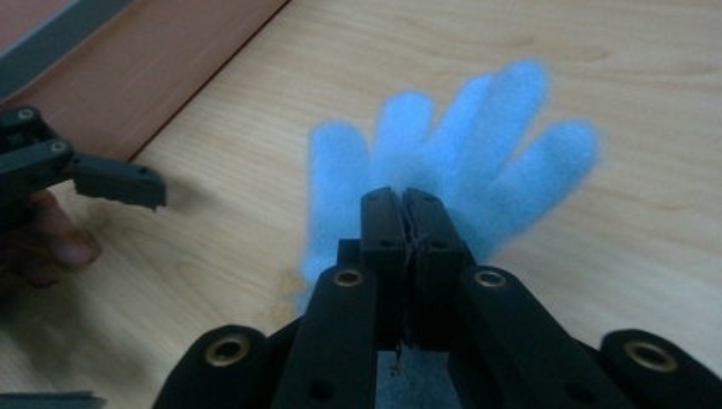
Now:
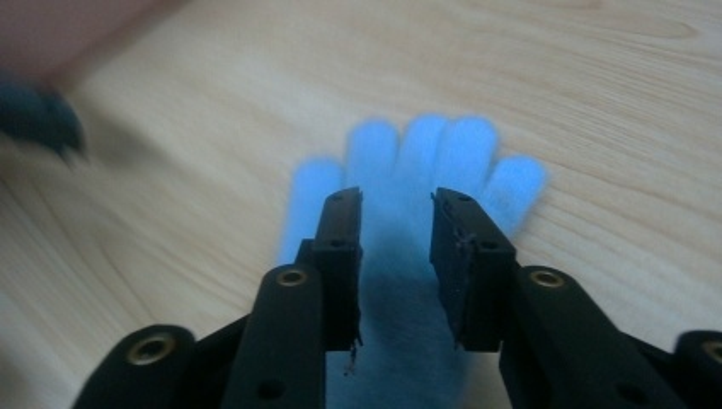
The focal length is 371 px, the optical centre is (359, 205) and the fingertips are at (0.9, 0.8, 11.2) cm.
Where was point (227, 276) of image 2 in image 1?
[273, 286]
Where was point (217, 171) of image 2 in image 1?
[254, 208]
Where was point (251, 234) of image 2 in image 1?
[285, 252]
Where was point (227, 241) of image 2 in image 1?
[269, 259]
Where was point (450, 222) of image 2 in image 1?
[409, 222]
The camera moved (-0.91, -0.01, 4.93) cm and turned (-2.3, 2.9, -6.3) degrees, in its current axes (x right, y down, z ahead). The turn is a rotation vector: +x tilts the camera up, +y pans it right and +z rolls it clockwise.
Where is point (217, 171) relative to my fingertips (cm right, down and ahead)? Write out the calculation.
Match in image 1: (254, 208)
Lens distortion: small
With the camera's turn undone = (254, 208) rotated by (2.3, -2.9, 6.3) degrees = (234, 180)
Disparity in x = 234 - 217 = 17 px
Pixels from centre = 234 - 359 = -125 px
Depth = (focal length * move right - pixels from centre * move ahead) / disparity = (371 * (-0.91) - (-125) * 4.93) / 17 = (-337.61 - (-616.25)) / 17 = 278.64 / 17 = 16.4 cm
Right of the camera = (x - centre x) * depth / focal length = (217 - 359) * 16.4 / 371 = -6.3 cm
Down from the camera = (y - centre y) * depth / focal length = (171 - 205) * 16.4 / 371 = -1.5 cm
Offset = (right, down, depth) - fingertips = (-6.3, -1.5, 16.4) - (0.9, 0.8, 11.2) = (-7.2, -2.3, 5.2) cm
If I closed now, would that point be between the fingertips? no
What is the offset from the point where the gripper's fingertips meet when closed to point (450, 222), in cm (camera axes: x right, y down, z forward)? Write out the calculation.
Match in image 1: (409, 222)
Lens distortion: small
With the camera's turn undone = (409, 222) rotated by (2.3, -2.9, 6.3) degrees = (389, 211)
Disparity in x = 389 - 450 = -61 px
Pixels from centre = 389 - 359 = 30 px
Depth = (focal length * move right - pixels from centre * move ahead) / disparity = (371 * (-0.91) - 30 * 4.93) / (-61) = (-337.61 - 147.9) / (-61) = -485.51 / (-61) = 8.0 cm
Right of the camera = (x - centre x) * depth / focal length = (450 - 359) * 8.0 / 371 = 2.0 cm
Down from the camera = (y - centre y) * depth / focal length = (222 - 205) * 8.0 / 371 = 0.4 cm
Offset = (right, down, depth) - fingertips = (2.0, 0.4, 8.0) - (0.9, 0.8, 11.2) = (1.1, -0.4, -3.2) cm
If I closed now, would that point be between the fingertips? maybe
